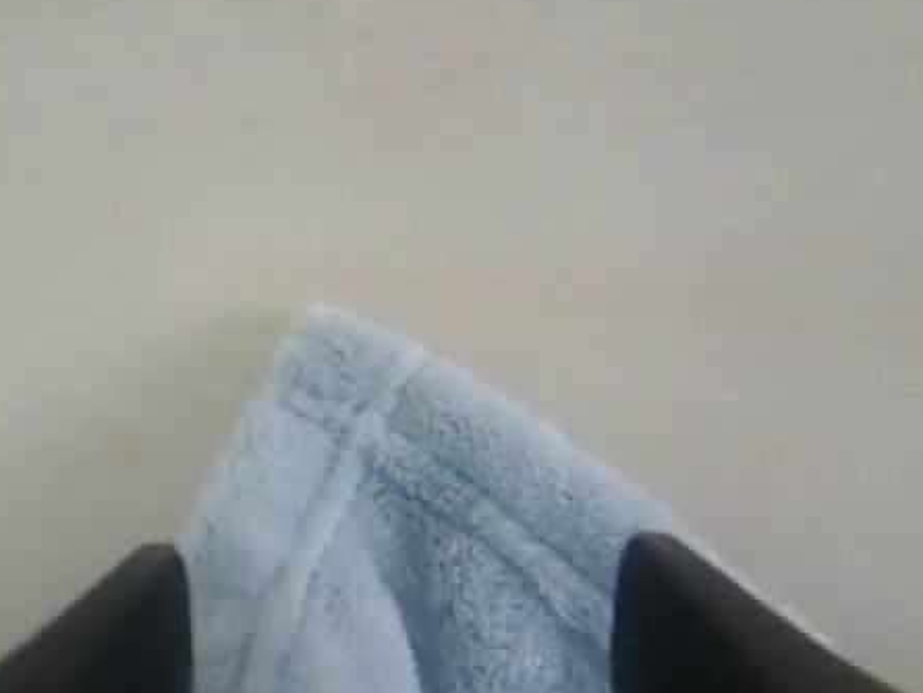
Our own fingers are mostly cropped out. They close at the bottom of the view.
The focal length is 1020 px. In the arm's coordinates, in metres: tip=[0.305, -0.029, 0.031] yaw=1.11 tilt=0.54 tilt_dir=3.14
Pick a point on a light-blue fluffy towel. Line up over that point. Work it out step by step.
Light-blue fluffy towel: at (449, 642)
Where the gripper would land: (474, 626)
Error right in the image: about -0.004 m
Error up in the image: about -0.002 m
Image right, in the arm's axes = (cos(yaw), sin(yaw)) = (cos(1.11), sin(1.11)) = (0.445, 0.896)
Image up, in the arm's axes = (-sin(yaw), cos(yaw)) = (-0.896, 0.445)
Move = error right * image right + error up * image up = -0.004 * (0.445, 0.896) + (-0.002) * (-0.896, 0.445) = (0.000, -0.004) m
Goal = tip + move = (0.305, -0.029) + (0.000, -0.004) = (0.305, -0.033) m
Distance to move = sqrt(0.000^2 + (-0.004)^2) = 0.004 m
Lined up already (within 0.02 m)? 0.004 < 0.02, so yes
